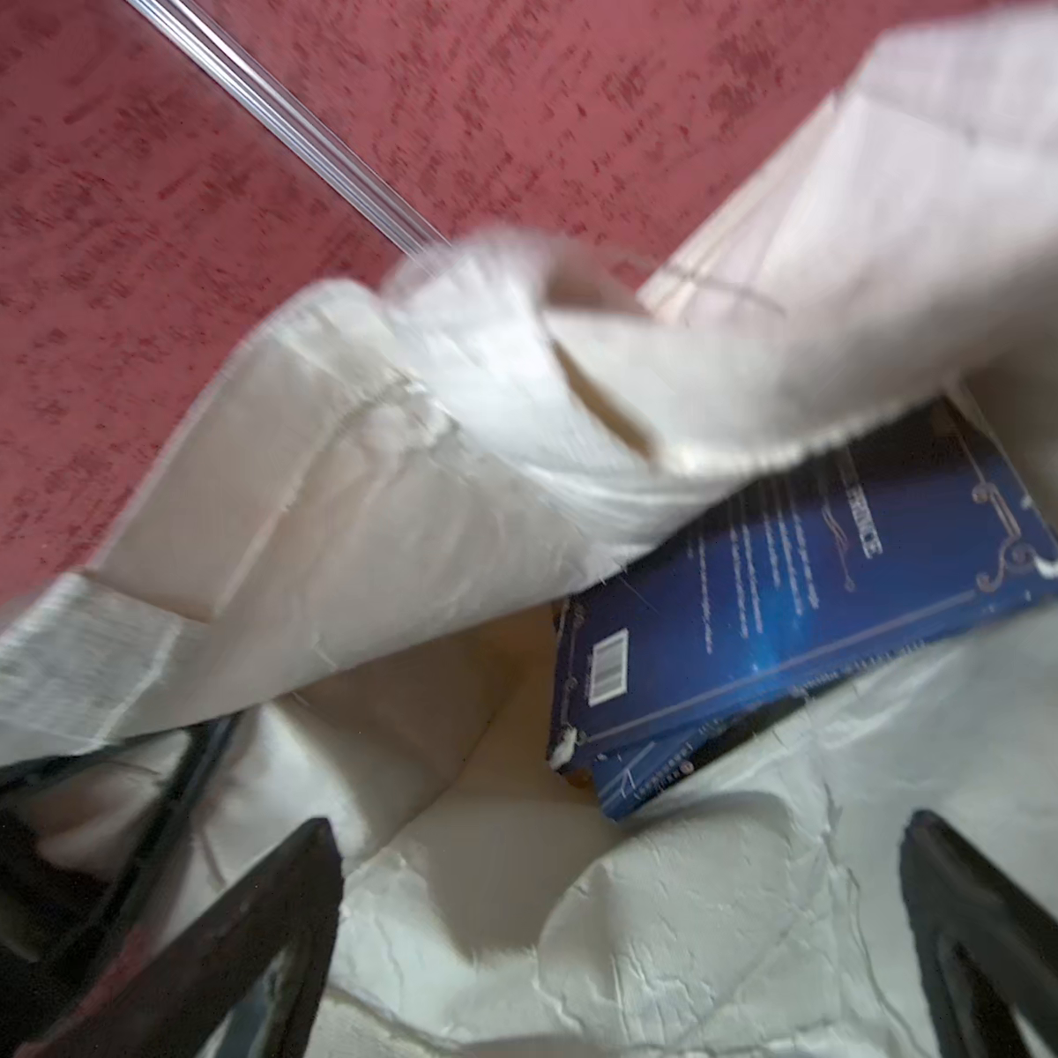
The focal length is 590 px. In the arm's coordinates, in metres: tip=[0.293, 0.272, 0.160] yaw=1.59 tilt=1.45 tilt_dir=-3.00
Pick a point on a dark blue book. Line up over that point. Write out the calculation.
Dark blue book: pixel (811, 595)
Spot straight below the gripper: (1009, 1056)
Gap right in the image ≈ 0.011 m, after correcting for the viewing angle (in raw pixels, the point is left of the landing spot)
Gap up in the image ≈ 0.113 m
Image right, in the arm's axes = (cos(yaw), sin(yaw)) = (cos(1.59), sin(1.59)) = (-0.019, 1.000)
Image up, in the arm's axes = (-sin(yaw), cos(yaw)) = (-1.000, -0.019)
Move = gap right × image right + gap up × image up = 0.011 × (-0.019, 1.000) + 0.113 × (-1.000, -0.019) = (-0.113, 0.009) m
Target = tip + move = (0.293, 0.272) + (-0.113, 0.009) = (0.180, 0.281) m
Length of the move = √((-0.113)² + 0.009²) = 0.113 m
Lined up before the move (within 0.02 m)? 0.113 ≥ 0.02, so no
